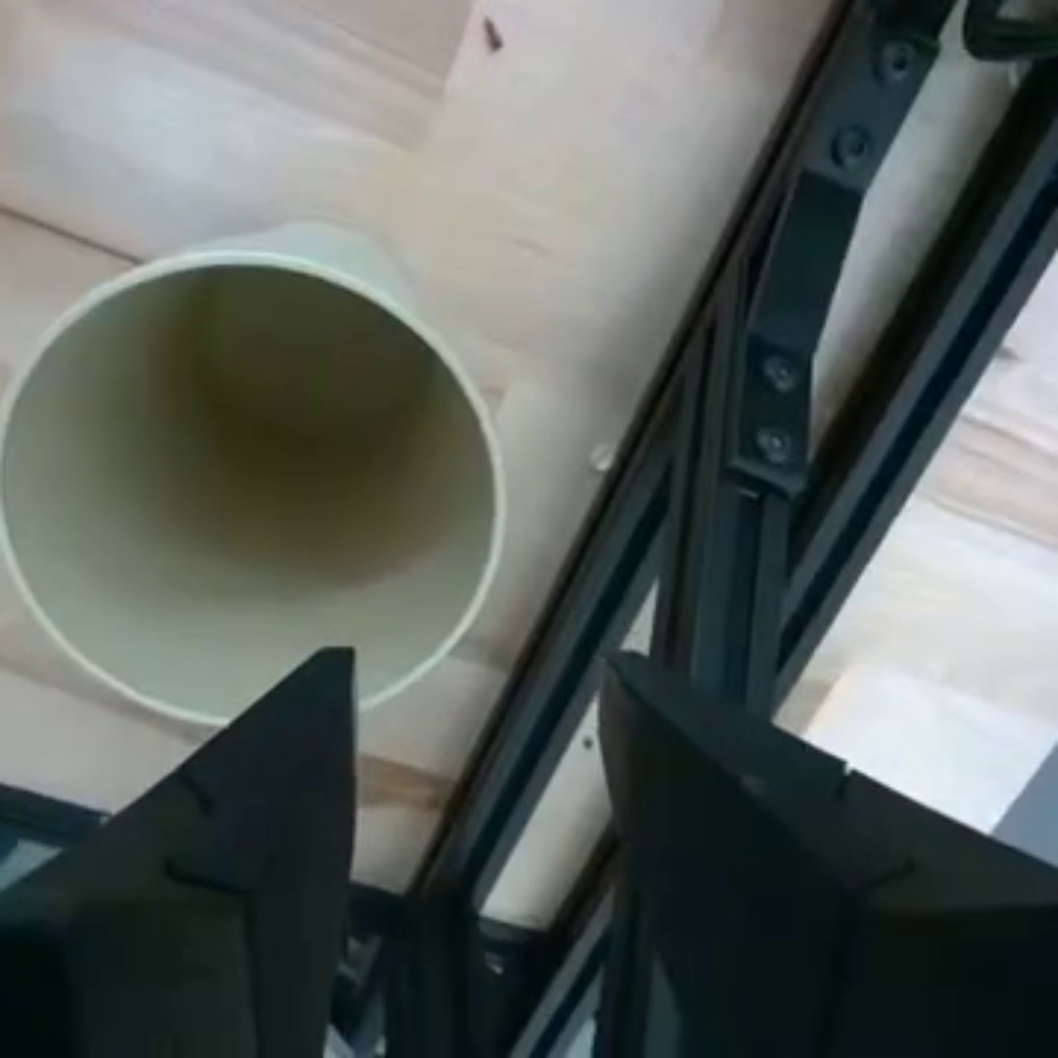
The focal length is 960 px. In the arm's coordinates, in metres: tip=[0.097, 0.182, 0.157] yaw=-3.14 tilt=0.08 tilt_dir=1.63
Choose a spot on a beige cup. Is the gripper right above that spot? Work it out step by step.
Beige cup: at (257, 486)
Where the gripper would land: (477, 509)
Gap right in the image ≈ -0.049 m
Gap up in the image ≈ -0.028 m, after correcting for the viewing angle (in raw pixels, the point is above the landing spot)
Image right, in the arm's axes = (cos(yaw), sin(yaw)) = (cos(-3.14), sin(-3.14)) = (-1.000, -0.002)
Image up, in the arm's axes = (-sin(yaw), cos(yaw)) = (0.002, -1.000)
Move = gap right × image right + gap up × image up = -0.049 × (-1.000, -0.002) + (-0.028) × (0.002, -1.000) = (0.049, 0.028) m
Goal = tip + move = (0.097, 0.182) + (0.049, 0.028) = (0.146, 0.210) m
Length of the move = √(0.049² + 0.028²) = 0.056 m
Lined up (within 0.02 m)? 0.056 ≥ 0.02, so no
